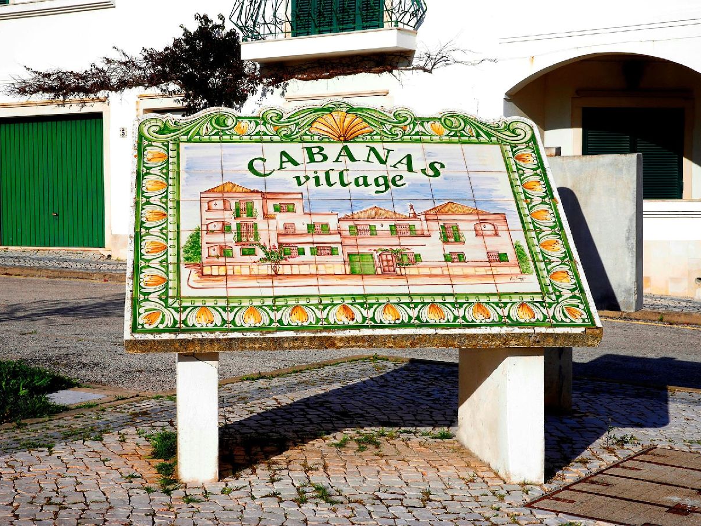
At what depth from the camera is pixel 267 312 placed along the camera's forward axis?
466 centimetres

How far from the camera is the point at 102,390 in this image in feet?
24.0

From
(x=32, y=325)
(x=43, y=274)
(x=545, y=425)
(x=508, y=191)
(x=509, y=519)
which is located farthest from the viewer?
(x=43, y=274)

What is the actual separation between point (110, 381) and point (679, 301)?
8.86 m

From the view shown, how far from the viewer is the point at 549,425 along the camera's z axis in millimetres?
6329

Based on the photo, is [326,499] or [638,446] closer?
[326,499]

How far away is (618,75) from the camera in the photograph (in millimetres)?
16716

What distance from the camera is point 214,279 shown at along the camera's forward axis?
4.75m

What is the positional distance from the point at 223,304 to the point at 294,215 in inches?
27.1

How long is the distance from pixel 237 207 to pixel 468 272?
4.06 ft

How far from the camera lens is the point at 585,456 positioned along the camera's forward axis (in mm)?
5607

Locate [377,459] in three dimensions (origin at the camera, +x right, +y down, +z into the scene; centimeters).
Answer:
(15, 109, 547)

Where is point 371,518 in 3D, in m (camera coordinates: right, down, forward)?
(0.09, 1.16, 4.46)

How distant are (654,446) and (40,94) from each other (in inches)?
642

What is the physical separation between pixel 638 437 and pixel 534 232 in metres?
1.71

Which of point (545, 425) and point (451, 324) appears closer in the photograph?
point (451, 324)

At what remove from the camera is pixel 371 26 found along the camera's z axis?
16.8 m

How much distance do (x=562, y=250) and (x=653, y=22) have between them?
10478mm

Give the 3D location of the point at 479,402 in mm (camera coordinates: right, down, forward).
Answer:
(717, 775, 5452)

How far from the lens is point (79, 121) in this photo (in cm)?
1942

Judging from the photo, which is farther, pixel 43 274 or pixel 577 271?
pixel 43 274

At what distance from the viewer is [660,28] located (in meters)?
14.4

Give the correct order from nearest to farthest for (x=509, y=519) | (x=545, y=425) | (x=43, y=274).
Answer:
(x=509, y=519), (x=545, y=425), (x=43, y=274)
